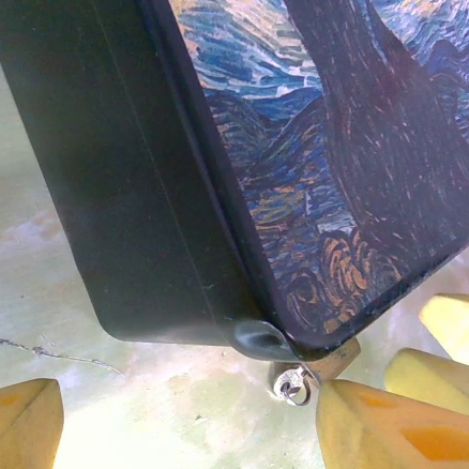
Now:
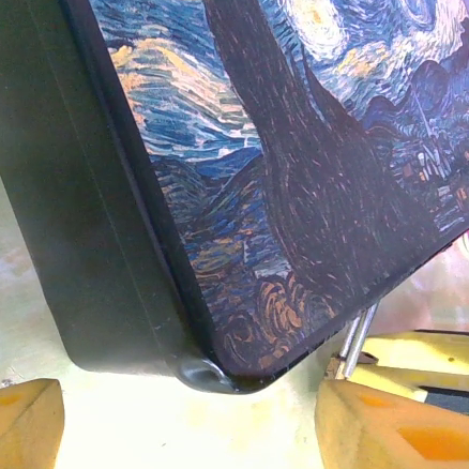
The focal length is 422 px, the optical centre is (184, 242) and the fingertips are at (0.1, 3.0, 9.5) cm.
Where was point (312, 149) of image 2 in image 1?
[374, 94]
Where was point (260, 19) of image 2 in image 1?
out of view
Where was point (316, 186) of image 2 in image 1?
[379, 135]
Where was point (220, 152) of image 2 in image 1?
[278, 90]
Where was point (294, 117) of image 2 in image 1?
[356, 57]
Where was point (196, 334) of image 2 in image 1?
[255, 293]
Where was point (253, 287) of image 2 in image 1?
[316, 243]
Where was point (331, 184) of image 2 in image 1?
[395, 134]
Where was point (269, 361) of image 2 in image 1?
[334, 325]
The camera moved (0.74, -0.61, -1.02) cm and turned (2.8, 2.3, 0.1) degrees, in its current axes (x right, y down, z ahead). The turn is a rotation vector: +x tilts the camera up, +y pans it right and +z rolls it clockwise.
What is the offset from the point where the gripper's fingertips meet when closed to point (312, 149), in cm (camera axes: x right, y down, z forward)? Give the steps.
Match in image 1: (374, 94)
Lens distortion: small
With the camera's turn undone = (374, 94) rotated by (-2.8, -2.3, -0.1) degrees = (351, 119)
Disparity in x = 351 - 312 = 39 px
Pixels from centre = 351 - 184 = 167 px
Depth = (focal length * move right - pixels from centre * move ahead) / disparity = (422 * 0.74 - 167 * (-1.02)) / 39 = (312.28 - (-170.34)) / 39 = 482.62 / 39 = 12.4 cm
Right of the camera = (x - centre x) * depth / focal length = (312 - 184) * 12.4 / 422 = 3.8 cm
Down from the camera = (y - centre y) * depth / focal length = (149 - 242) * 12.4 / 422 = -2.7 cm
Offset = (right, down, depth) - fingertips = (3.8, -2.7, 12.4) - (0.1, 3.0, 9.5) = (3.7, -5.7, 2.9) cm
Between the fingers? no
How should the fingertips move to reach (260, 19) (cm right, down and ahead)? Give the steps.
Match in image 1: out of view, so can't triangulate
Depth ≈ 11.8 cm
Right of the camera = (x - centre x) * depth / focal length = (260 - 184) * 11.8 / 422 = 2.1 cm
Down from the camera = (y - centre y) * depth / focal length = (19 - 242) * 11.8 / 422 = -6.2 cm
Offset = (right, down, depth) - fingertips = (2.1, -6.2, 11.8) - (0.1, 3.0, 9.5) = (2.0, -9.2, 2.3) cm
Between the fingers? no
